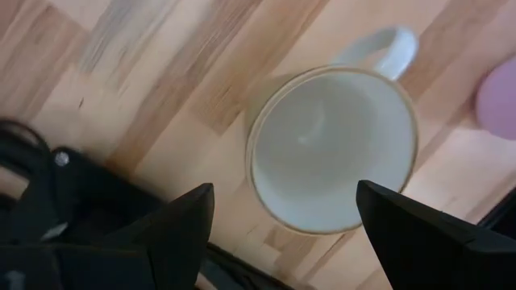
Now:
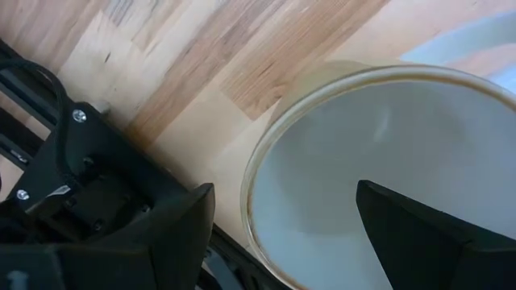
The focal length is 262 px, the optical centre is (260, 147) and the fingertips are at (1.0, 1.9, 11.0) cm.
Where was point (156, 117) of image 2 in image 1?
[134, 148]
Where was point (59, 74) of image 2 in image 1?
[30, 126]
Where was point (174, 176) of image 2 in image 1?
[159, 197]
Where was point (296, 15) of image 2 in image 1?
[242, 48]
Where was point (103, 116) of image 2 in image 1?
[84, 155]
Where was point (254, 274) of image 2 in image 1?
[247, 274]
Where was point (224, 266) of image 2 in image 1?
[219, 271]
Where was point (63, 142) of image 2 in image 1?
[54, 184]
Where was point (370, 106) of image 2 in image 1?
[309, 106]
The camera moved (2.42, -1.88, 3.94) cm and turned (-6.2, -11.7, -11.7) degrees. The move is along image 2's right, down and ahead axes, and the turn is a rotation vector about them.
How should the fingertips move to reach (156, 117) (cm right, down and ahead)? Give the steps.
In image 1: (134, 148)
Lens distortion: small
With the camera's turn undone = (134, 148) rotated by (6.2, 11.7, 11.7) degrees = (199, 102)
Parallax in x = 199 - 156 = 43 px
Pixels from centre = 199 - 260 = -61 px
Depth = (focal length × move right - pixels from centre × move ahead) / parallax = (262 × 2.42 - (-61) × 3.94) / 43 = (634.04 - (-240.34)) / 43 = 874.38 / 43 = 20.3 cm
Right of the camera ≈ -8.2 cm
Down from the camera ≈ -2.4 cm
From the fingertips = (right, down, depth) - fingertips = (-8.2, -2.4, 20.3) - (1.0, 1.9, 11.0) = (-9.2, -4.3, 9.3) cm
Would the fingertips close on that exact spot? no
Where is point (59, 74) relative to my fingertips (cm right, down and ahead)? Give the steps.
In image 1: (30, 126)
Lens distortion: small
With the camera's turn undone = (30, 126) rotated by (6.2, 11.7, 11.7) degrees = (118, 66)
Parallax in x = 118 - 59 = 59 px
Pixels from centre = 118 - 260 = -142 px
Depth = (focal length × move right - pixels from centre × move ahead) / parallax = (262 × 2.42 - (-142) × 3.94) / 59 = (634.04 - (-559.48)) / 59 = 1193.52 / 59 = 20.2 cm
Right of the camera ≈ -15.8 cm
Down from the camera ≈ -5.7 cm
From the fingertips = (right, down, depth) - fingertips = (-15.8, -5.7, 20.2) - (1.0, 1.9, 11.0) = (-16.8, -7.6, 9.2) cm
Would the fingertips close on that exact spot? no
